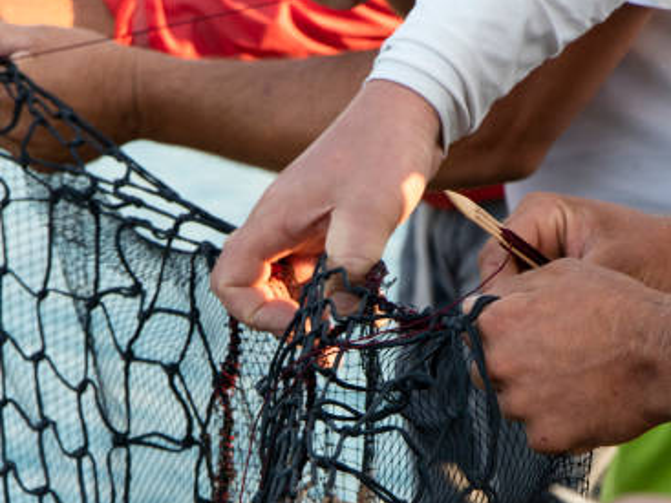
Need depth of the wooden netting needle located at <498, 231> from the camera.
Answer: About 84.2 centimeters.
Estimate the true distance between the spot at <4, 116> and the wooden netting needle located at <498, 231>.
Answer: They're about 34.6 centimeters apart.
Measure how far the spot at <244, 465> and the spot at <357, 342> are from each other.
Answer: 13.6 centimeters or so.
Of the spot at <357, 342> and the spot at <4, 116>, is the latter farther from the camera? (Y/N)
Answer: Y
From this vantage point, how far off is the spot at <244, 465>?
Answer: I'd say 91.9 centimeters.
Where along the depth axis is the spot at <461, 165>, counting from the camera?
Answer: I'd say 101.4 centimeters.
